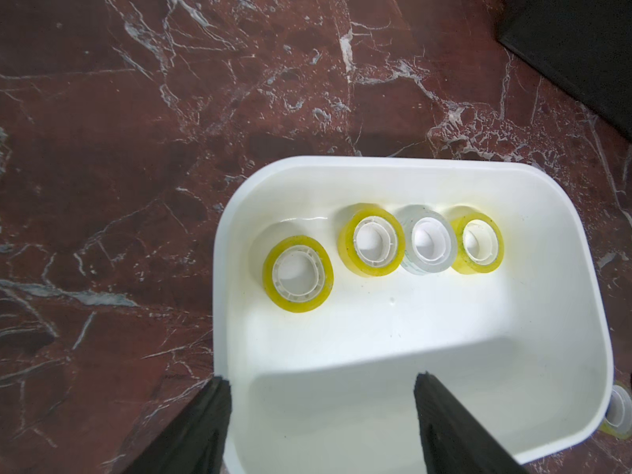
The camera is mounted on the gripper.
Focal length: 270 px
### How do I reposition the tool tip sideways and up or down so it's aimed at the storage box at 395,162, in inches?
right 1.7 inches, up 2.1 inches

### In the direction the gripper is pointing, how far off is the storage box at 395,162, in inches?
3.9 inches

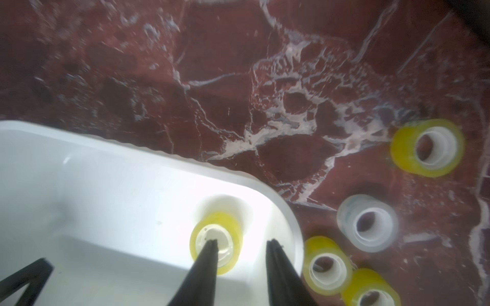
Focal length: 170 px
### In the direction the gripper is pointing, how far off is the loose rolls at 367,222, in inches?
2.6 inches

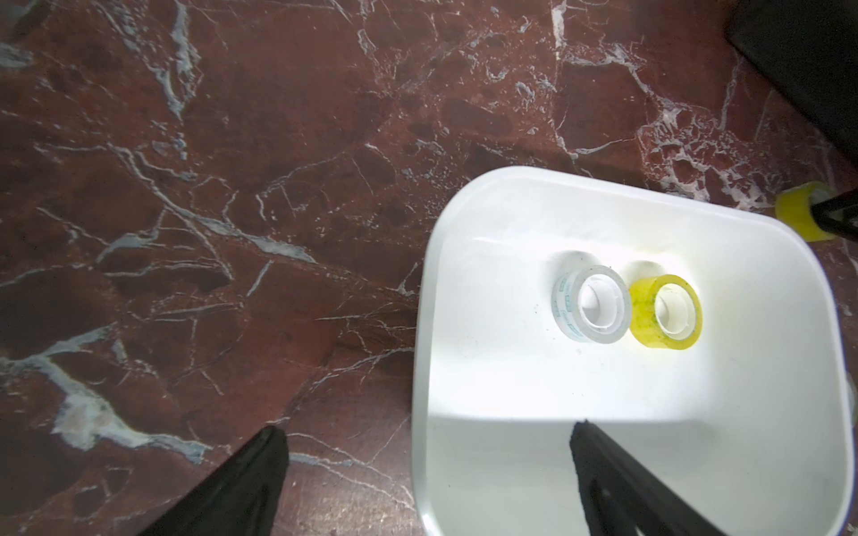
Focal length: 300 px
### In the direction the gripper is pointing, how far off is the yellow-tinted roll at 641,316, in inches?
4.3 inches

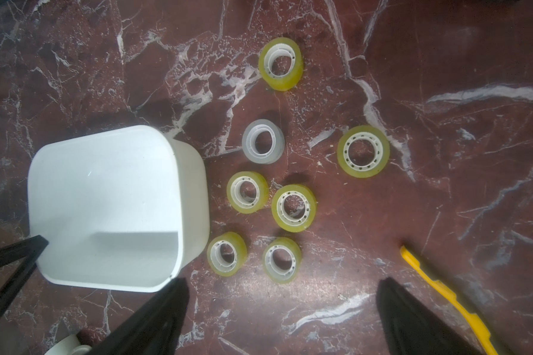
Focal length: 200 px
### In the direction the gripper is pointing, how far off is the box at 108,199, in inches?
7.8 inches

